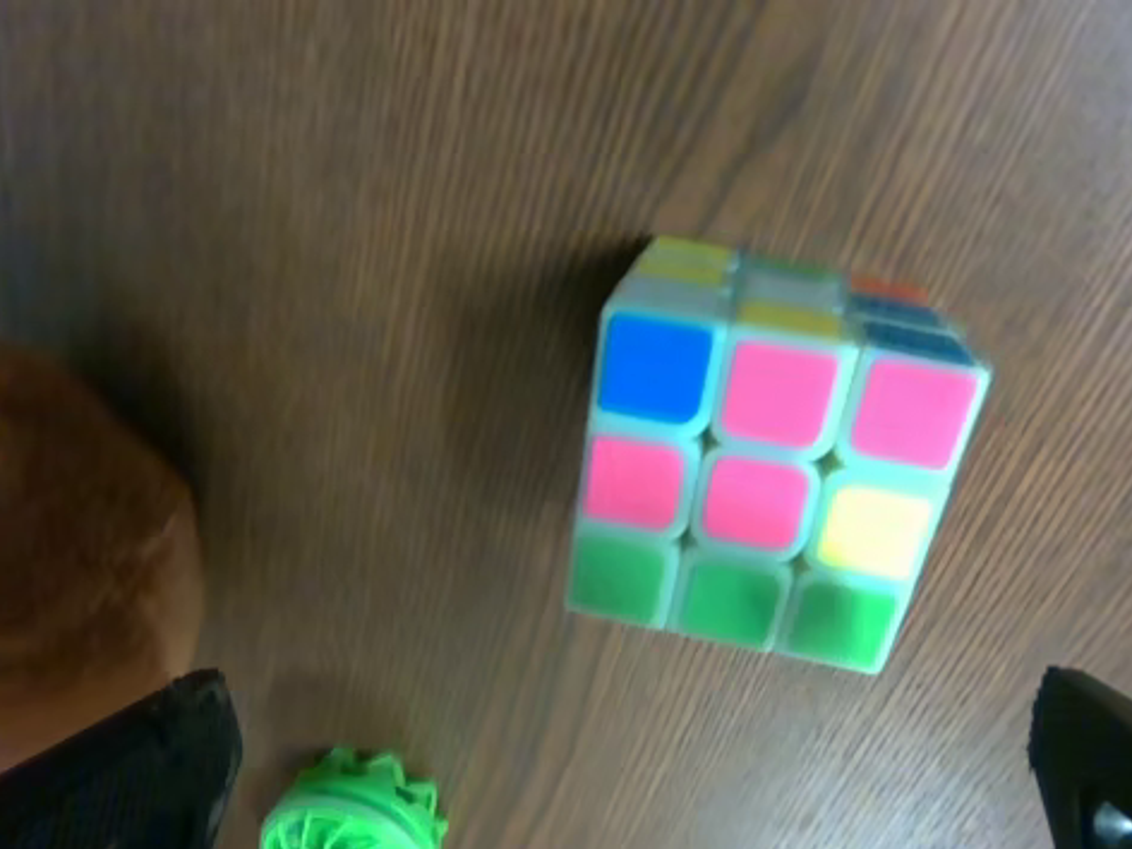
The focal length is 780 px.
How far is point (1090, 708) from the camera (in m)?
0.083
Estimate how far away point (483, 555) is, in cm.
20.5
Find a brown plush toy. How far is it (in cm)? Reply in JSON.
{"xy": [27, 548], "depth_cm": 15.8}
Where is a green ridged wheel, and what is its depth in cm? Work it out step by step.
Location: (358, 816)
Opposite edges: (277, 805), (435, 805)
Size in the image = 435 - 277 = 158 px
Physical size ≈ 4.5 cm
Distance = focal length · physical size / size in the image = 780 · 4.5 / 158 = 22.2 cm
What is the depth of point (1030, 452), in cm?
17.1
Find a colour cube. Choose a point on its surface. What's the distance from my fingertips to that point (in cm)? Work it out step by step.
Where the fingertips would meet: at (612, 714), depth ≈ 9.5 cm
Colour cube: at (790, 380), depth ≈ 11.3 cm
Forward = object depth - fingertip depth = 11.3 - 9.5 = 1.8 cm
Right of the fingertips ≈ 2.6 cm
Down from the fingertips ≈ -4.2 cm
Total distance = √(forward² + right² + down²) = √(1.8² + 2.6² + (-4.2)²) = 5.3 cm
